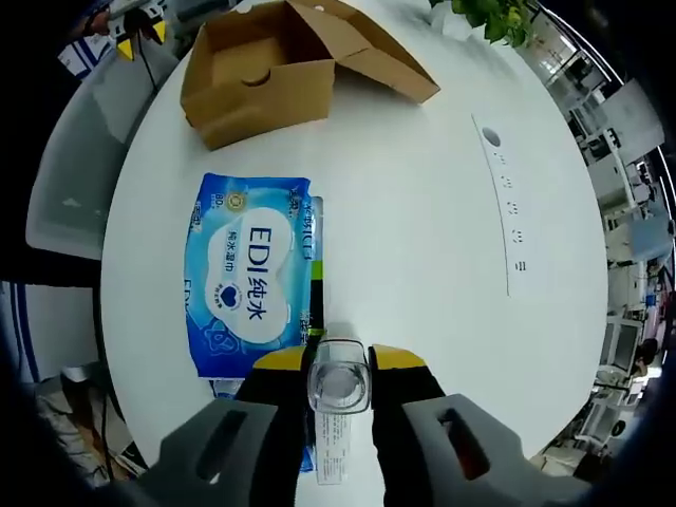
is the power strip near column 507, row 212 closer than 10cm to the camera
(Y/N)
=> N
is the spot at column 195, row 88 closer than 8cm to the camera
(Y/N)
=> N
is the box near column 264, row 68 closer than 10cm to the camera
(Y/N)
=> N
